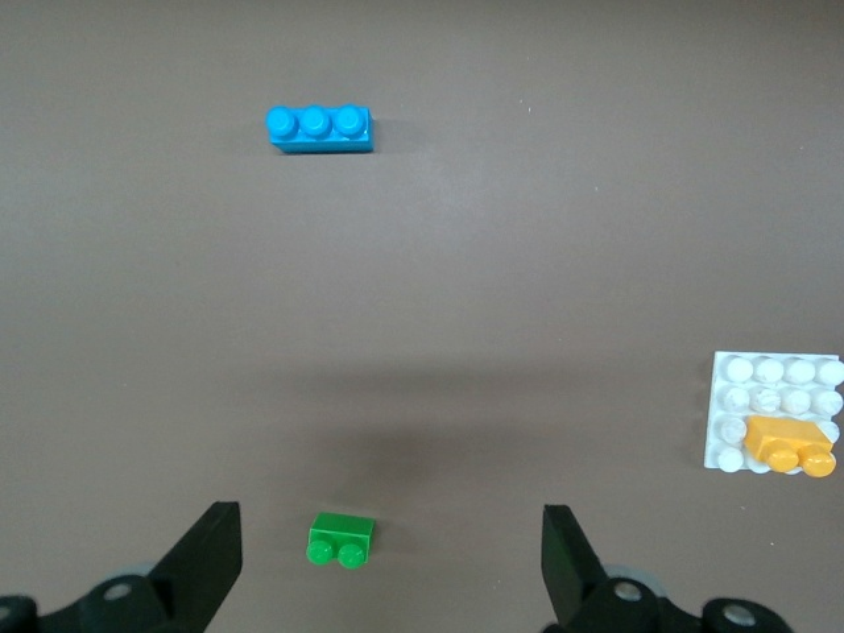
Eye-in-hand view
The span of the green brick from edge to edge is 0.063 metres.
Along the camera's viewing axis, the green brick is 0.519 metres out.
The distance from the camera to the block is 0.489 metres.
